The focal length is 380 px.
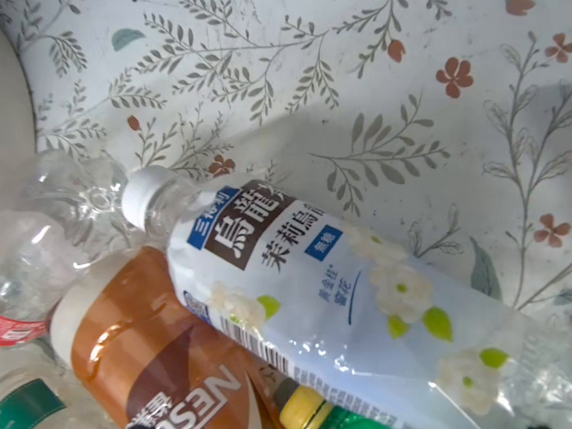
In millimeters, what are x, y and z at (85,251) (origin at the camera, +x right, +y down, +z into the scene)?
(-92, 17, 194)

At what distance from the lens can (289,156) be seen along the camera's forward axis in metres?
0.203

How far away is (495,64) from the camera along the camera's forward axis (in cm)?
16.5

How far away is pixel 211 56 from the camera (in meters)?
0.223

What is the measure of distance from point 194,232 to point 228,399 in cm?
6.6

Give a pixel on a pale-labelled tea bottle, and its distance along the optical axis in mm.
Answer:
(333, 298), 129 mm

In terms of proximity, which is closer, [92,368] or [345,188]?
[92,368]

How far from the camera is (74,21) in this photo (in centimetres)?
26.1

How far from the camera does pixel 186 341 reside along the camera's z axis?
0.162 metres

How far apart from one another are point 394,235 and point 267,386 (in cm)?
9.0

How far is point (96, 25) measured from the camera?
0.254 meters

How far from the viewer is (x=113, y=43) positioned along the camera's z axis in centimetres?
24.9

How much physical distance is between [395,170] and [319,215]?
5.7 centimetres

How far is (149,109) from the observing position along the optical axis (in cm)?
23.7

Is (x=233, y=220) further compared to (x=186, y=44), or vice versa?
(x=186, y=44)

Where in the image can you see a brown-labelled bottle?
(193,398)

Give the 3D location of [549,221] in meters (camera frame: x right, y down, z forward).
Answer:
(0.117, 0.003, 0.153)

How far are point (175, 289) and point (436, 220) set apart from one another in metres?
0.119

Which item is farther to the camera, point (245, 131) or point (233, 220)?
point (245, 131)
